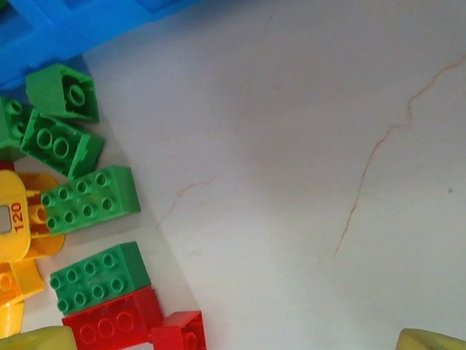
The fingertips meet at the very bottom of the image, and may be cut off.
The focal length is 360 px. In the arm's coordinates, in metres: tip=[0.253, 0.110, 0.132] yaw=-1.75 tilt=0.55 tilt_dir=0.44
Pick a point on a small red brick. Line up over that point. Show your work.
Small red brick: at (180, 344)
Going straight down, the gripper lands at: (303, 270)
Gap right in the image ≈ -0.064 m
Gap up in the image ≈ -0.041 m
Image right, in the arm's axes = (cos(yaw), sin(yaw)) = (cos(-1.75), sin(-1.75)) = (-0.178, -0.984)
Image up, in the arm's axes = (-sin(yaw), cos(yaw)) = (0.984, -0.178)
Move = gap right × image right + gap up × image up = -0.064 × (-0.178, -0.984) + (-0.041) × (0.984, -0.178) = (-0.029, 0.070) m
Target = tip + move = (0.253, 0.110) + (-0.029, 0.070) = (0.224, 0.180) m
Length of the move = √((-0.029)² + 0.070²) = 0.076 m
Already lined up (within 0.02 m)? 0.076 ≥ 0.02, so no
